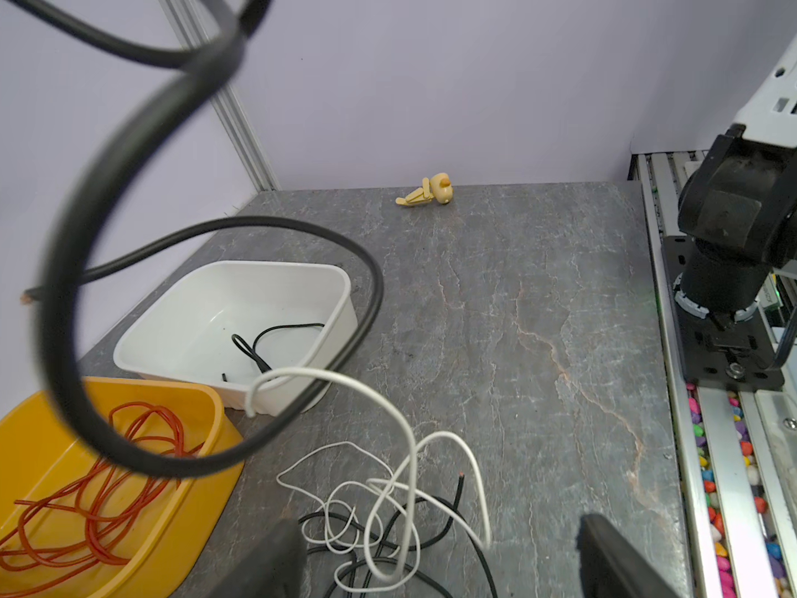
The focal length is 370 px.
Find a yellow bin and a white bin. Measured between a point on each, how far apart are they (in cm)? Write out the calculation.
Yellow bin: at (30, 458), depth ≈ 36.5 cm
White bin: at (236, 296), depth ≈ 49.8 cm
Offset across the image ≈ 20.6 cm
Depth offset = 49.8 - 36.5 = 13.3 cm
Total distance = √(offset across the image² + depth offset²) = √(20.6² + 13.3²) = 24.5 cm
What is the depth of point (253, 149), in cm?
75.9
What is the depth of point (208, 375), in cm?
43.2
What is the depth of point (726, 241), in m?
0.285
